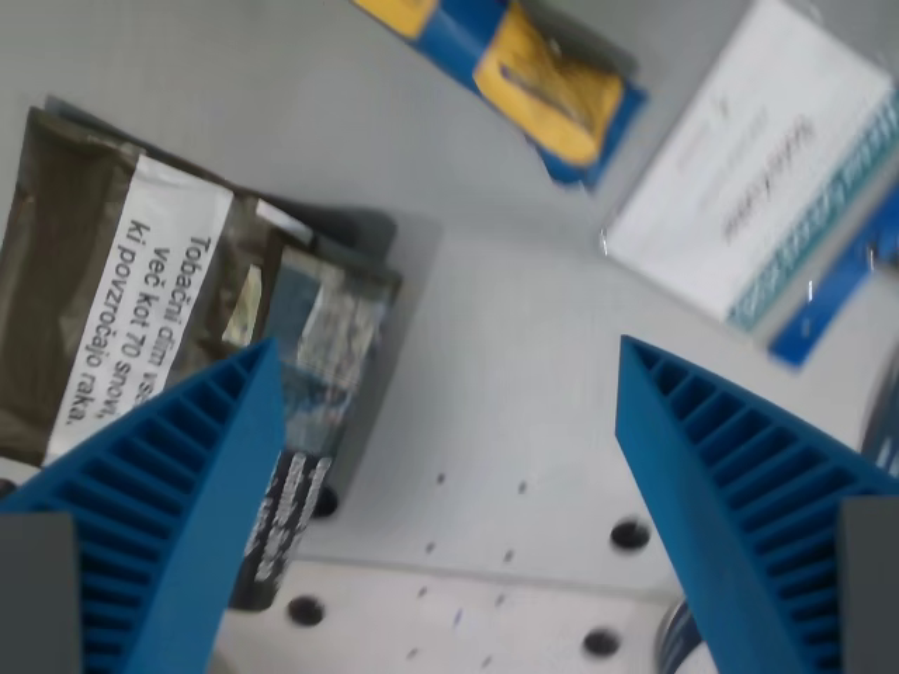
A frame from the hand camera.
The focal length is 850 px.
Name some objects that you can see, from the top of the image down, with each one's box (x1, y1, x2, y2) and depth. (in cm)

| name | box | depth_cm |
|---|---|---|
| blue and yellow wrapper | [354, 0, 645, 188] | 28.1 |
| white and teal packet | [605, 0, 899, 344] | 31.6 |
| blue plastic wrapper | [770, 185, 899, 366] | 33.0 |

